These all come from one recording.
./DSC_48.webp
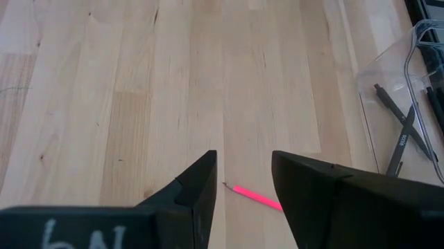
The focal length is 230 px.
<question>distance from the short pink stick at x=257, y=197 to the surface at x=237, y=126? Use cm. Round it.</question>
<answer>Somewhere around 10 centimeters.</answer>
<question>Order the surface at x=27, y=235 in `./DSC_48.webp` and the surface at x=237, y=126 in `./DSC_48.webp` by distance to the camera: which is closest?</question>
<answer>The surface at x=27, y=235 in `./DSC_48.webp` is the nearer one.</answer>
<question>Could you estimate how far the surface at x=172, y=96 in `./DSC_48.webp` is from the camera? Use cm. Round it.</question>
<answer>Depth: 30 centimeters.</answer>
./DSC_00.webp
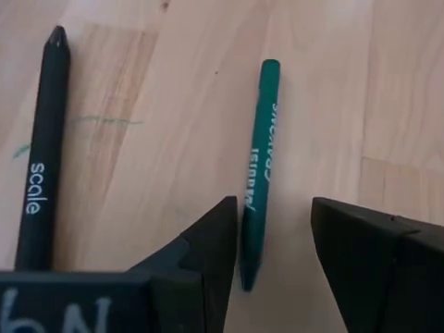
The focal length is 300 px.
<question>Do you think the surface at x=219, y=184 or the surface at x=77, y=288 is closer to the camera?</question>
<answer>The surface at x=77, y=288 is nearer.</answer>
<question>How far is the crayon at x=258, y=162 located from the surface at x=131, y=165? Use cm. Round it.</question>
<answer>Somewhere around 5 centimeters.</answer>
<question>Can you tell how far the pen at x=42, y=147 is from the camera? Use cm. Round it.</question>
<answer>Approximately 12 centimeters.</answer>
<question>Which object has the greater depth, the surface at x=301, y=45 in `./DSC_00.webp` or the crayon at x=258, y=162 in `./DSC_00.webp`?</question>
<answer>I think the surface at x=301, y=45 in `./DSC_00.webp`.</answer>
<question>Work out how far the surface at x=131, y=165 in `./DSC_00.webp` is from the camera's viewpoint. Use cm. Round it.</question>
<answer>12 centimeters or so.</answer>
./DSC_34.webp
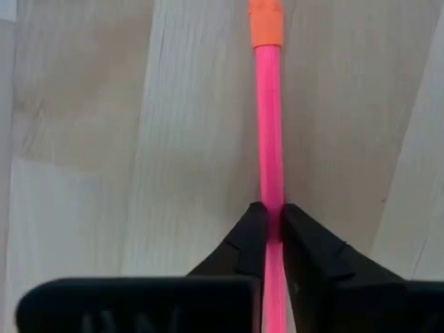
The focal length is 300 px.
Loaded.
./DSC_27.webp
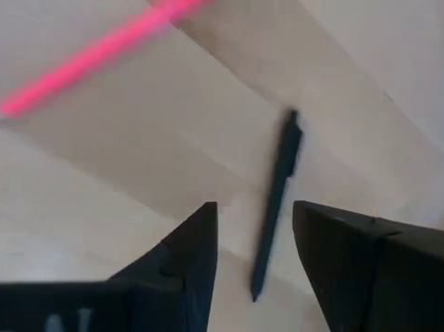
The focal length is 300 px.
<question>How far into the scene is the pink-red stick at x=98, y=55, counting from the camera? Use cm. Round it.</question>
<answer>I'd estimate 15 centimeters.</answer>
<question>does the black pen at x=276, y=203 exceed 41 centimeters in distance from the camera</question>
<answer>no</answer>
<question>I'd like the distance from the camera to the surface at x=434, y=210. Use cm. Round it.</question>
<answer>The surface at x=434, y=210 sits about 22 centimeters away.</answer>
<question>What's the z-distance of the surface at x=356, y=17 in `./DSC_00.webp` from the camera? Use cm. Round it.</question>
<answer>About 14 centimeters from the camera.</answer>
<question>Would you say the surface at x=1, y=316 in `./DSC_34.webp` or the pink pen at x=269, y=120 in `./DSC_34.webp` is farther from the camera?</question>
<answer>The surface at x=1, y=316 in `./DSC_34.webp` is deeper.</answer>
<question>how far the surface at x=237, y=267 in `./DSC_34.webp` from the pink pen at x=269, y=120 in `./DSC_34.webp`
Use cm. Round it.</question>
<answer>Just about 5 centimeters.</answer>
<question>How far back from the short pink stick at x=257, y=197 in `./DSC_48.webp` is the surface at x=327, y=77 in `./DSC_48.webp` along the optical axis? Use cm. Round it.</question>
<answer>My estimate is 8 centimeters.</answer>
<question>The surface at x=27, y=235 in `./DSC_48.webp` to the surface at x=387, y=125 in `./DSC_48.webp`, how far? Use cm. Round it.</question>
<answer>Roughly 44 centimeters in a straight line.</answer>
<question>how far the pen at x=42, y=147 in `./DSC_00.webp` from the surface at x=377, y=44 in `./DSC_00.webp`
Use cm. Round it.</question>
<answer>The distance is about 15 centimeters.</answer>
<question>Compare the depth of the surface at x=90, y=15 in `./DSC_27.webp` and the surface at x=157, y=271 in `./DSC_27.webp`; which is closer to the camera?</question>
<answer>Going with the surface at x=157, y=271 in `./DSC_27.webp`.</answer>
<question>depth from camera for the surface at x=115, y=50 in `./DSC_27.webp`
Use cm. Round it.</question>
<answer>It's 15 centimeters away.</answer>
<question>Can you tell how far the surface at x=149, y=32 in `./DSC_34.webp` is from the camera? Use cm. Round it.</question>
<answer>Looks like 10 centimeters.</answer>
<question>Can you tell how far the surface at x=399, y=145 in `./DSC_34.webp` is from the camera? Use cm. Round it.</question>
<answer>9 centimeters.</answer>
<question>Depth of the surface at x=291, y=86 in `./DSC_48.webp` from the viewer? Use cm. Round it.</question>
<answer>Close to 35 centimeters.</answer>
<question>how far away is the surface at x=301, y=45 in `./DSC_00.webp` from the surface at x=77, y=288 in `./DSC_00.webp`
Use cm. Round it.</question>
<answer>That's roughly 13 centimeters.</answer>
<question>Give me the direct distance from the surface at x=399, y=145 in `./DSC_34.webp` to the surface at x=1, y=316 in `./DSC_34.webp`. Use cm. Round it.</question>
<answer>Straight line: 16 centimeters.</answer>
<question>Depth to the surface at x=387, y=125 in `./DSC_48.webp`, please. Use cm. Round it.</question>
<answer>Approximately 36 centimeters.</answer>
